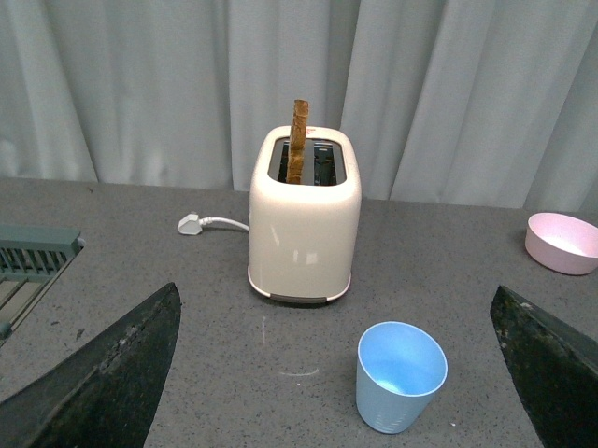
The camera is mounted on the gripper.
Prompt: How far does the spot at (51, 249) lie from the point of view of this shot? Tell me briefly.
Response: From where the picture was taken, the spot at (51, 249) is about 56.3 centimetres away.

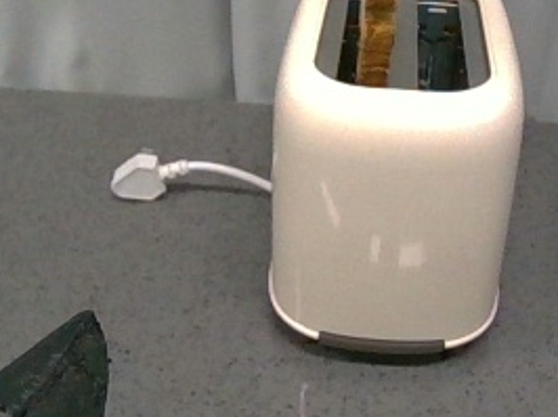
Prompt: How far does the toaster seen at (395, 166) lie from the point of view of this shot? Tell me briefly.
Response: From where the picture was taken, the toaster seen at (395, 166) is about 40.0 centimetres away.

